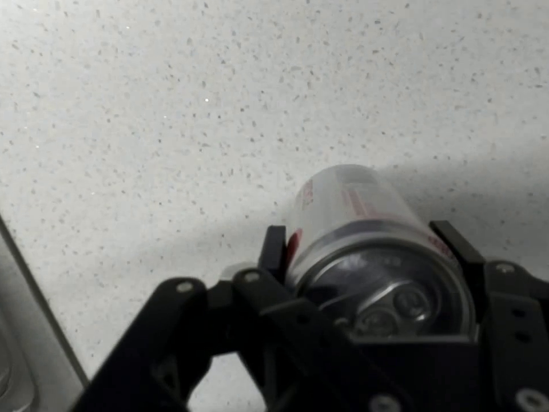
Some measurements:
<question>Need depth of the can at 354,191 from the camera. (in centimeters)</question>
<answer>Approximately 16 centimeters.</answer>
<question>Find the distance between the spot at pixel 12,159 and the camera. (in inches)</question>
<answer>About 10 inches from the camera.</answer>
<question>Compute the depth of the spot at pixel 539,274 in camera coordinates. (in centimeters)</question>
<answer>Maybe 28 centimeters.</answer>
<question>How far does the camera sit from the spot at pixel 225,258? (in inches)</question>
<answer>The spot at pixel 225,258 sits about 11 inches away.</answer>
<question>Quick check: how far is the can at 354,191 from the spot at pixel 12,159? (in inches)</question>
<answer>Just about 9 inches.</answer>
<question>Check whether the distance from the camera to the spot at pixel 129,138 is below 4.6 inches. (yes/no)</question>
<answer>no</answer>
